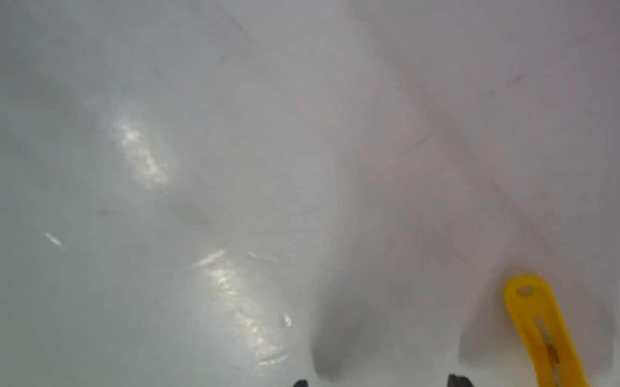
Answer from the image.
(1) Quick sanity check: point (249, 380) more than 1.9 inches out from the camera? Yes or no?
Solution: yes
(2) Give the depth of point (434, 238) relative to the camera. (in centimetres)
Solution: It's 8 centimetres away.
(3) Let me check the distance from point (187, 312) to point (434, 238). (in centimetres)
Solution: Looks like 7 centimetres.
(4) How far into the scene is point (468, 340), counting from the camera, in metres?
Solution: Estimated at 0.09 metres.
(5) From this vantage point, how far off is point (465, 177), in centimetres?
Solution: Roughly 7 centimetres from the viewpoint.
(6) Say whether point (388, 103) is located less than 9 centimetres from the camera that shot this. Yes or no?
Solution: yes
